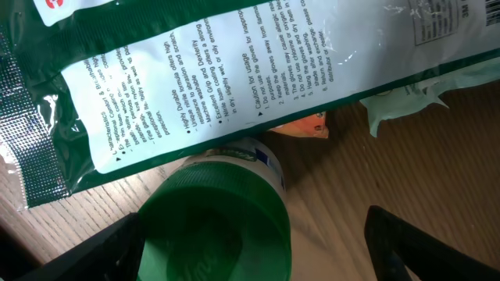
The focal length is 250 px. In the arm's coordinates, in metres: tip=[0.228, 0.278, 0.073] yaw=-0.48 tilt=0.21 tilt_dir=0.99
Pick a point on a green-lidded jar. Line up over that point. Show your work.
Green-lidded jar: pixel (214, 215)
Spot straight below the gripper: (247, 232)
Gap right in the image ≈ -0.011 m
Gap up in the image ≈ 0.009 m
Image right, in the arm's axes = (cos(yaw), sin(yaw)) = (cos(-0.48), sin(-0.48)) = (0.887, -0.462)
Image up, in the arm's axes = (-sin(yaw), cos(yaw)) = (0.462, 0.887)
Move = gap right × image right + gap up × image up = -0.011 × (0.887, -0.462) + 0.009 × (0.462, 0.887) = (-0.006, 0.013) m
New position = tip + move = (0.228, 0.278) + (-0.006, 0.013) = (0.222, 0.291) m
Distance to move = √((-0.006)² + 0.013²) = 0.014 m
Lined up before moving (within 0.02 m)? 0.014 < 0.02, so yes
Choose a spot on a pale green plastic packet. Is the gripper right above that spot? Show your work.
Pale green plastic packet: pixel (401, 101)
Spot straight below the gripper: (247, 232)
Gap right in the image ≈ 0.094 m
Gap up in the image ≈ 0.044 m
Image right, in the arm's axes = (cos(yaw), sin(yaw)) = (cos(-0.48), sin(-0.48)) = (0.887, -0.462)
Image up, in the arm's axes = (-sin(yaw), cos(yaw)) = (0.462, 0.887)
Move = gap right × image right + gap up × image up = 0.094 × (0.887, -0.462) + 0.044 × (0.462, 0.887) = (0.104, -0.004) m
New position = tip + move = (0.228, 0.278) + (0.104, -0.004) = (0.332, 0.274) m
Distance to move = √(0.104² + (-0.004)²) = 0.104 m
Lined up (within 0.02 m)? 0.104 ≥ 0.02, so no
